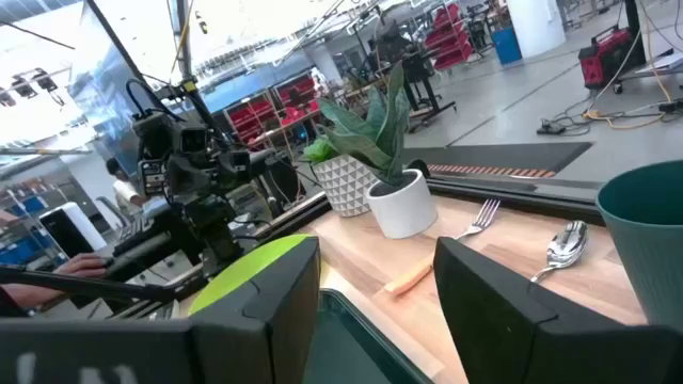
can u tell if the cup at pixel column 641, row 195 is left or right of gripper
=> right
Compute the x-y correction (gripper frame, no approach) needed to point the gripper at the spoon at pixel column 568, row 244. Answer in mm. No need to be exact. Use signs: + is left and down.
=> (-208, +110)
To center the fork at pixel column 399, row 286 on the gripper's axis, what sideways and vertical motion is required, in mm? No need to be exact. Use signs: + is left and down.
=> (-52, +189)
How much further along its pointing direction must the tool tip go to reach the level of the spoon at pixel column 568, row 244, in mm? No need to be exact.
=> 207
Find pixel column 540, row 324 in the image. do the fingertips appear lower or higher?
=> higher
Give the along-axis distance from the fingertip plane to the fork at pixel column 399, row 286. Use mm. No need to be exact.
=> 251
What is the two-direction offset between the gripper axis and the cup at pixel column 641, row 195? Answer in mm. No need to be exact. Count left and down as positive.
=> (-198, +30)
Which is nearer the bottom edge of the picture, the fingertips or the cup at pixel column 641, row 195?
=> the fingertips
